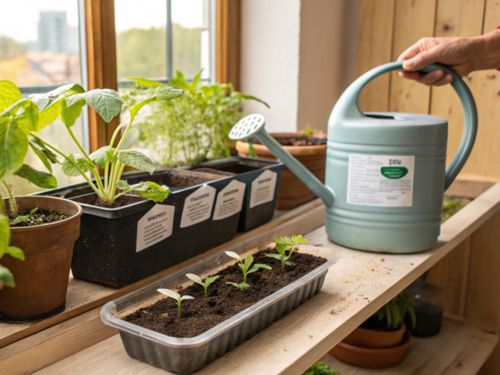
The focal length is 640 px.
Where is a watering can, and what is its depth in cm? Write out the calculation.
Pixel: (381, 169)
Edge pixels: (228, 135), (457, 173)
Apparent size = sqrt((457 - 228)^2 + (173 - 135)^2) = 232 px
Actual size ≈ 36.8 cm
Distance from the camera = focal length * actual size / apparent size = 640 * 36.8 / 232 = 101.5 cm
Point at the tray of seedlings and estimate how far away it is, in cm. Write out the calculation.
Pixel: (217, 301)
Edge pixels: (124, 341), (338, 254)
Apparent size = sqrt((338 - 124)^2 + (341 - 254)^2) = 231 px
Actual size ≈ 28.4 cm
Distance from the camera = focal length * actual size / apparent size = 640 * 28.4 / 231 = 78.7 cm
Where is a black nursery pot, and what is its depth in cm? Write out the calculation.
Pixel: (153, 225)
Edge pixels: (74, 249), (243, 196)
Apparent size = sqrt((243 - 74)^2 + (249 - 196)^2) = 177 px
Actual size ≈ 24.8 cm
Distance from the camera = focal length * actual size / apparent size = 640 * 24.8 / 177 = 89.7 cm
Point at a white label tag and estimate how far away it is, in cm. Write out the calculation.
Pixel: (380, 180)
Edge pixels: (347, 179), (413, 182)
Apparent size = sqrt((413 - 347)^2 + (182 - 179)^2) = 66 px
Actual size ≈ 10.2 cm
Distance from the camera = focal length * actual size / apparent size = 640 * 10.2 / 66 = 98.9 cm
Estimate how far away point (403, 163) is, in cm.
98.4
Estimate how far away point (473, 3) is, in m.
1.412
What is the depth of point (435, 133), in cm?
98.1
